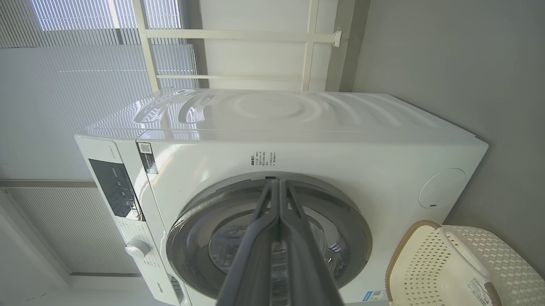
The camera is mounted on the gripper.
- Measured from the camera, is the spot at (184, 33) farther than the spot at (390, 68)? (Y/N)
- Y
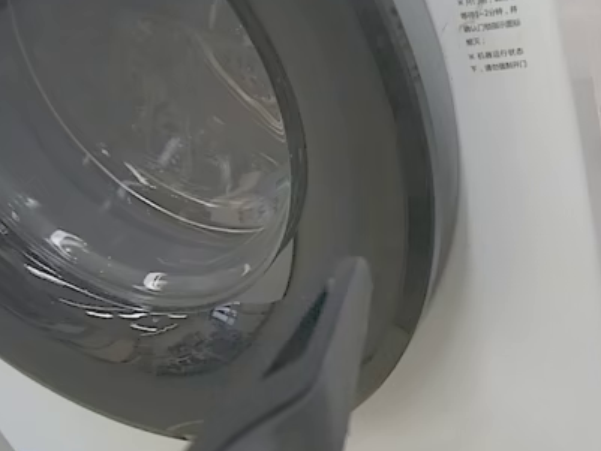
- Measured from the camera, is the spot at (502, 355) farther than the spot at (57, 433)? (Y/N)
- N
